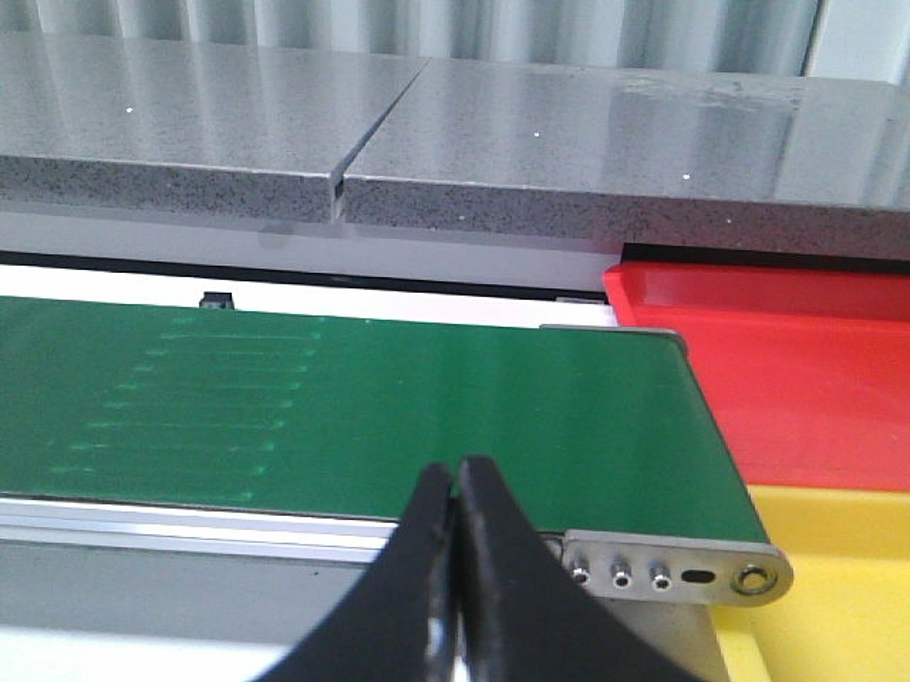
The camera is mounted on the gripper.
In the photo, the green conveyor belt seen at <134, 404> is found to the left of the gripper.
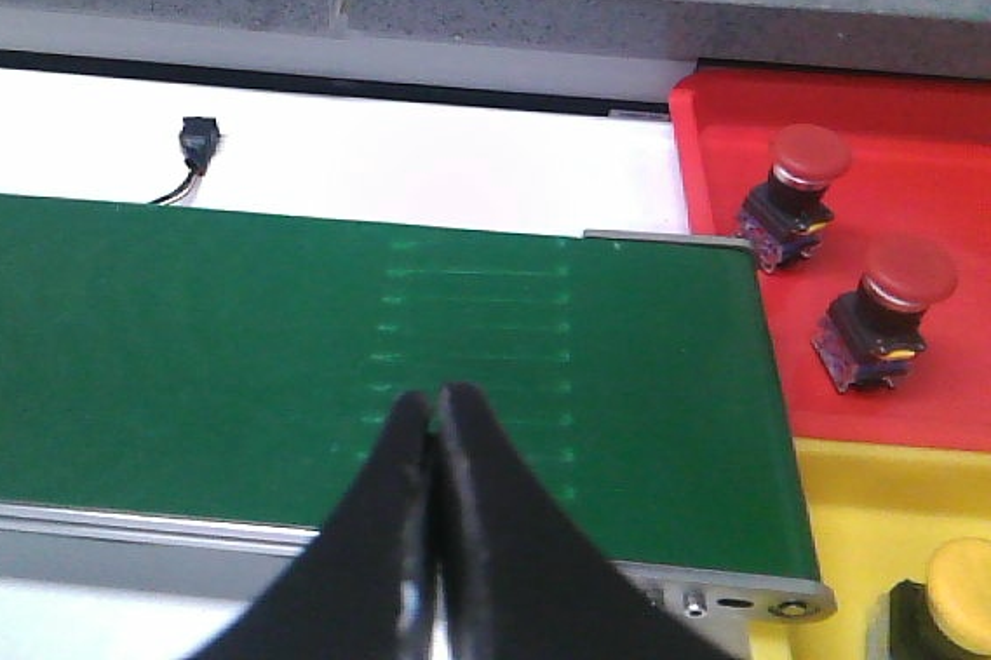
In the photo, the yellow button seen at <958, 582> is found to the right of the gripper.
